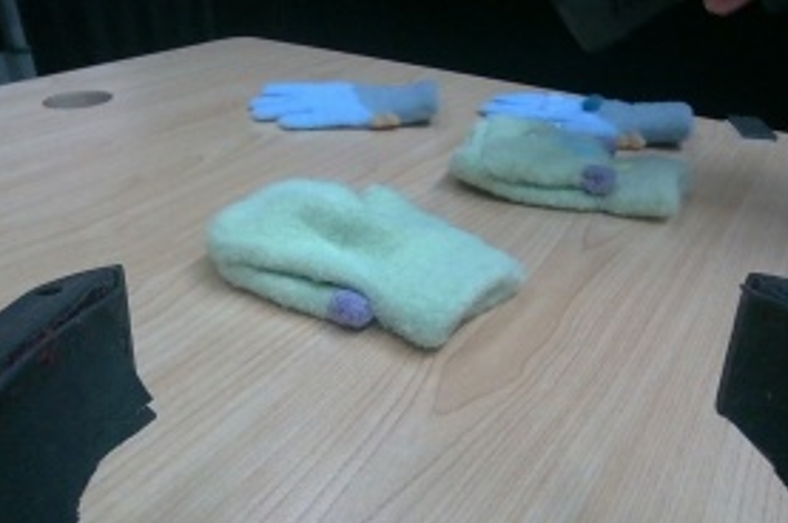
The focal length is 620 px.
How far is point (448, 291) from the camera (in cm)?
21.3
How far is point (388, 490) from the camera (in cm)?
16.3
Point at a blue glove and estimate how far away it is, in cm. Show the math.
Position in the image: (334, 103)
Edges: (251, 107), (436, 103)
Span in pixels = √((436 - 251)² + (107 - 103)²) = 185 px
Real span ≈ 13.1 cm
Distance from the camera = focal length · real span / span in pixels = 620 · 13.1 / 185 = 43.9 cm
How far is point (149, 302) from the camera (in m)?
0.236
